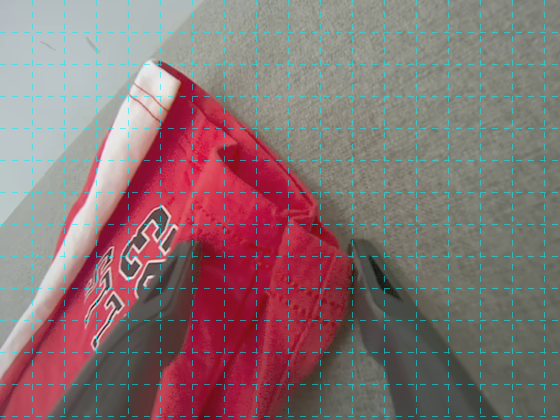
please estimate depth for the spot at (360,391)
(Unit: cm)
around 8.0 centimetres
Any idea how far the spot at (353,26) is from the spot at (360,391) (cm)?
around 10.9 centimetres
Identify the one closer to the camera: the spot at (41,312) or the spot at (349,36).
the spot at (349,36)
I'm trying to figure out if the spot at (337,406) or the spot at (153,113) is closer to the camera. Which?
the spot at (337,406)
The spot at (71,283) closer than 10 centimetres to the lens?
no
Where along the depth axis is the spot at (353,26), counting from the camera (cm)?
around 12.4 centimetres
